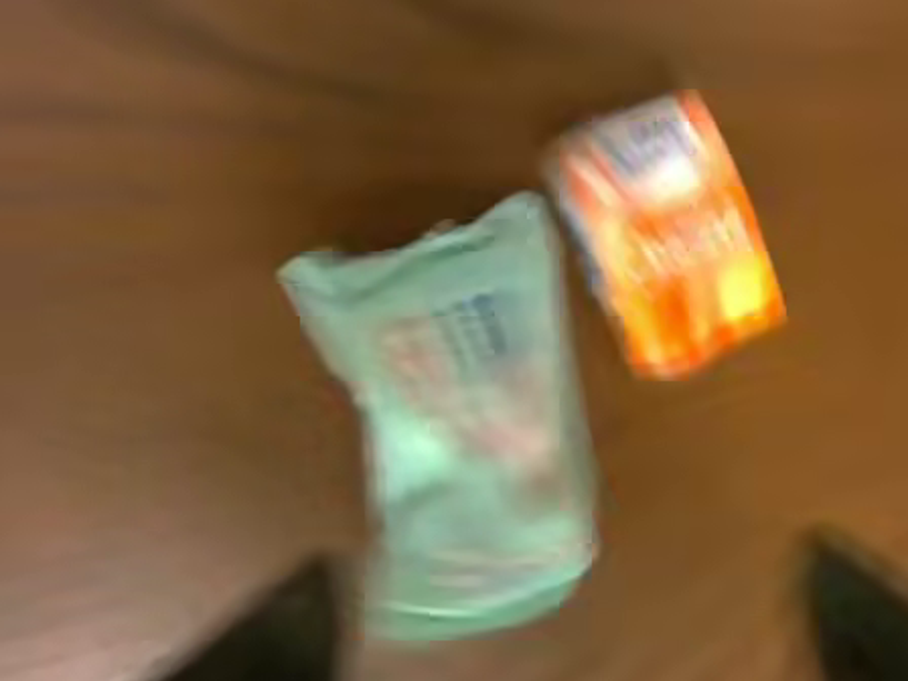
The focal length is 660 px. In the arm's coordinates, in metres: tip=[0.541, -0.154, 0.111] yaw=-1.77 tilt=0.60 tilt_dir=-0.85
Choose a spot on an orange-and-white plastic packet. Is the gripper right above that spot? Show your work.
Orange-and-white plastic packet: pixel (643, 175)
Going straight down, the gripper lands at: (411, 478)
Error right in the picture ≈ 0.062 m
Error up in the picture ≈ 0.092 m
Picture right, in the arm's axes = (cos(yaw), sin(yaw)) = (cos(-1.77), sin(-1.77)) = (-0.198, -0.980)
Picture up, in the arm's axes = (-sin(yaw), cos(yaw)) = (0.980, -0.198)
Move = error right × picture right + error up × picture up = 0.062 × (-0.198, -0.980) + 0.092 × (0.980, -0.198) = (0.078, -0.079) m
New position = tip + move = (0.541, -0.154) + (0.078, -0.079) = (0.619, -0.233) m
Length of the move = √(0.078² + (-0.079)²) = 0.111 m
Lined up (within 0.02 m)? 0.111 ≥ 0.02, so no
